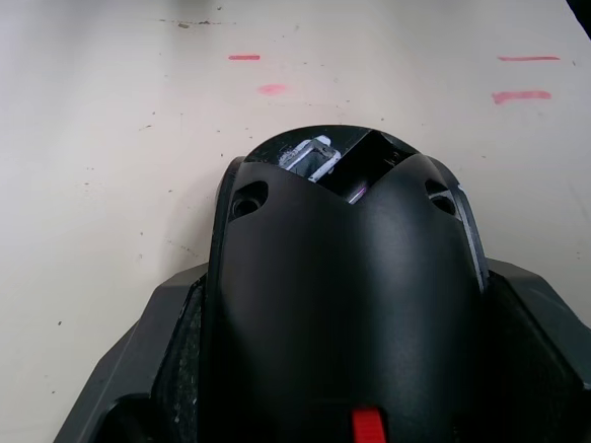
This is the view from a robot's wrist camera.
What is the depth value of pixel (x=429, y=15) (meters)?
About 0.158 meters

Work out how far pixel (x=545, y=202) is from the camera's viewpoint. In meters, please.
About 0.114 meters

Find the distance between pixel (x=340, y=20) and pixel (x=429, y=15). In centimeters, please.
About 3.6 centimeters

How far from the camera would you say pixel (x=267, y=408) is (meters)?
About 0.067 meters

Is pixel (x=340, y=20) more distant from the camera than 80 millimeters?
Yes

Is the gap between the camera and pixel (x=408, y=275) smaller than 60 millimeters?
No

